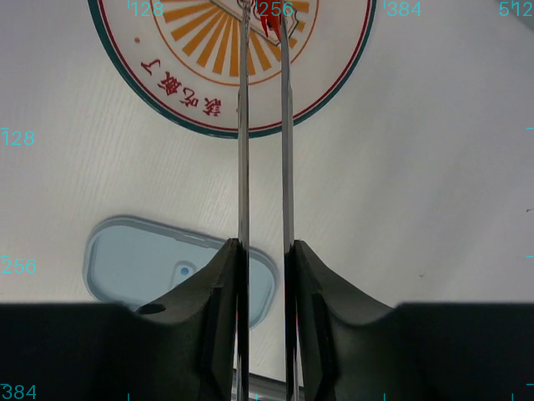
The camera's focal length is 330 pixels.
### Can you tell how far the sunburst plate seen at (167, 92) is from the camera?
9.9 inches

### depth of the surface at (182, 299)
3.2 inches

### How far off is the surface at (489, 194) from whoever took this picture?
12.4 inches

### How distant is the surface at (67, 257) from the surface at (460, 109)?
15.2 inches

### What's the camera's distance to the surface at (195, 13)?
9.5 inches

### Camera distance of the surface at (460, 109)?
11.2 inches

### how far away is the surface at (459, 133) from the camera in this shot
11.5 inches

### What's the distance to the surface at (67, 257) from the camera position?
12.3 inches

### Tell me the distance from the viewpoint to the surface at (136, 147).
11.0 inches

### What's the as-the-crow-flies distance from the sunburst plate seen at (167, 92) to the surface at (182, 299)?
8.3 inches

